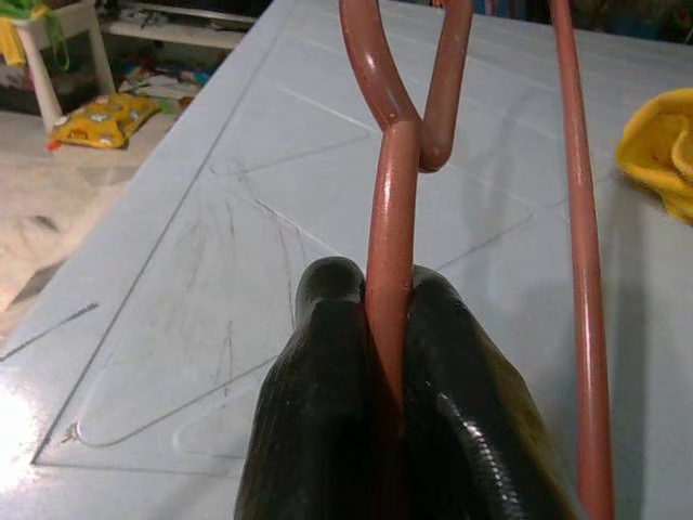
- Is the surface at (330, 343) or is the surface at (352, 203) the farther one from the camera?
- the surface at (352, 203)
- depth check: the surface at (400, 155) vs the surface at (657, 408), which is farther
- the surface at (657, 408)
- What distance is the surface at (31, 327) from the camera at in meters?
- 0.150 m
